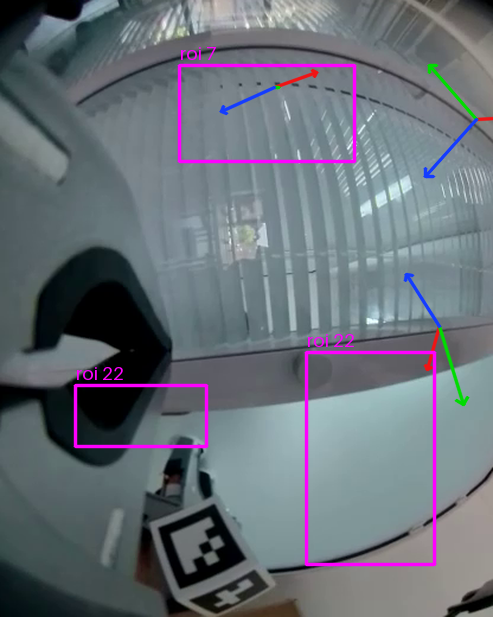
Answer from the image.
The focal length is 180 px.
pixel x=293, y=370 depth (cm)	14
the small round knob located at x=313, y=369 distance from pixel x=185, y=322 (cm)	12
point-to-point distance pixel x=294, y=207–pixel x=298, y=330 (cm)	11
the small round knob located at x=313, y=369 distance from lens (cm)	13
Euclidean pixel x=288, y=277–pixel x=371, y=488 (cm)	41
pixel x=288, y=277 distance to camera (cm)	15
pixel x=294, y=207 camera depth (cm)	14
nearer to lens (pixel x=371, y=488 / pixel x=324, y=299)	pixel x=324, y=299
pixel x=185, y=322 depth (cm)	15
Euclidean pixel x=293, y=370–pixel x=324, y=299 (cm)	7
